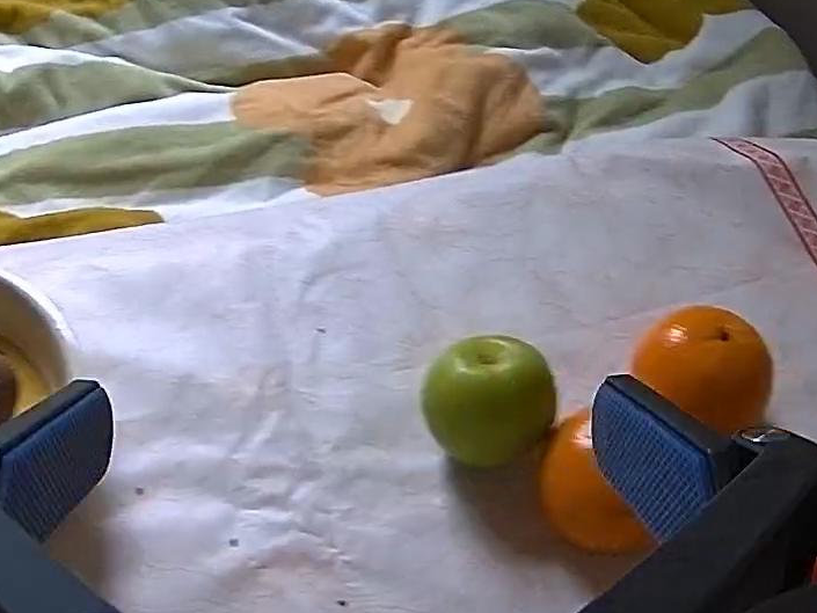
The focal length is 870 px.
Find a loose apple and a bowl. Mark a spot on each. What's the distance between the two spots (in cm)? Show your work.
Loose apple: pixel (487, 398), depth ≈ 31.1 cm
Bowl: pixel (16, 306), depth ≈ 36.7 cm
Offset across the image ≈ 20.2 cm
Depth offset = 36.7 - 31.1 = 5.6 cm
Total distance = √(offset across the image² + depth offset²) = √(20.2² + 5.6²) = 21.0 cm
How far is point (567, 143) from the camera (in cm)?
76.5
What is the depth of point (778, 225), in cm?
42.5
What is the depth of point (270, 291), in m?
0.409
